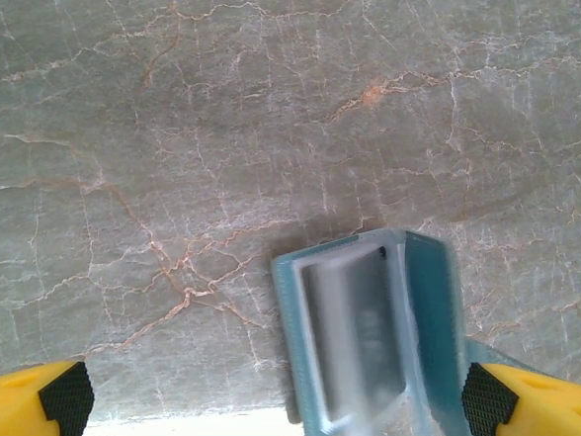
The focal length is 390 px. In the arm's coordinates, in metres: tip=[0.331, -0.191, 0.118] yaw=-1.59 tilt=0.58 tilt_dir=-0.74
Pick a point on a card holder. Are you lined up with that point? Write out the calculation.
Card holder: at (430, 297)
Where the gripper would land: (192, 305)
Gap right in the image: about 0.129 m
Gap up in the image: about -0.003 m
Image right, in the arm's axes = (cos(yaw), sin(yaw)) = (cos(-1.59), sin(-1.59)) = (-0.019, -1.000)
Image up, in the arm's axes = (-sin(yaw), cos(yaw)) = (1.000, -0.019)
Move = gap right * image right + gap up * image up = 0.129 * (-0.019, -1.000) + (-0.003) * (1.000, -0.019) = (-0.005, -0.129) m
New position = tip + move = (0.331, -0.191) + (-0.005, -0.129) = (0.326, -0.320) m
Distance to move = sqrt((-0.005)^2 + (-0.129)^2) = 0.129 m
Lined up (within 0.02 m)? 0.129 >= 0.02, so no
